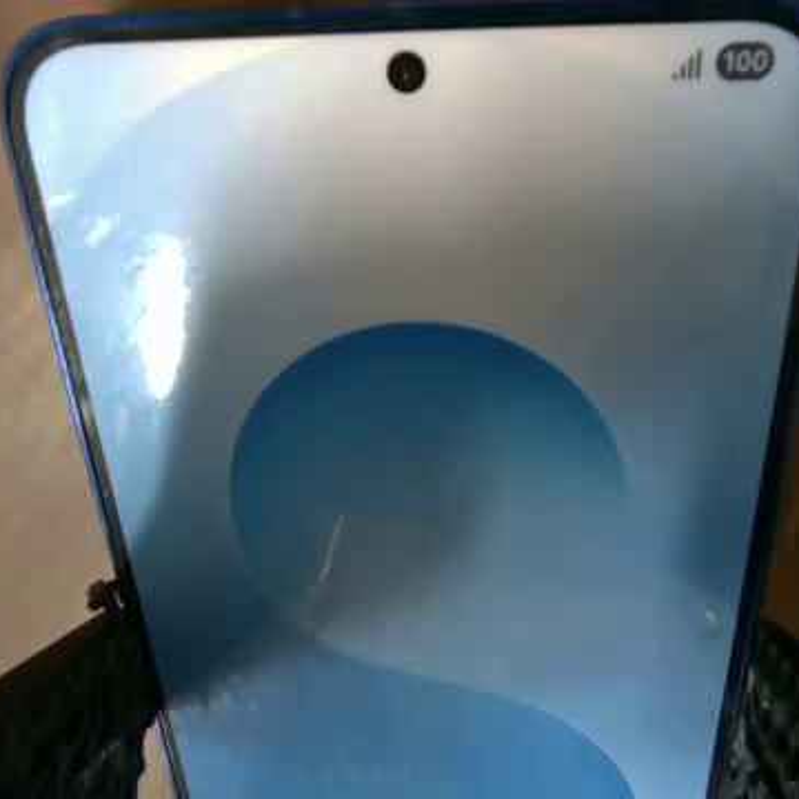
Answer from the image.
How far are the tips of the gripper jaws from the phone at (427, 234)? 2.2 inches
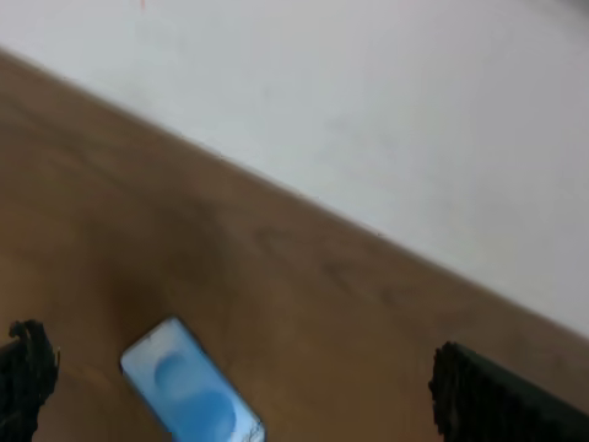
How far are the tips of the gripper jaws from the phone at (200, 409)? 13.1 inches
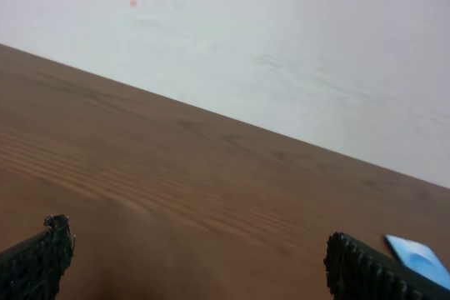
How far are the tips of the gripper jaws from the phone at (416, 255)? 17.6 inches
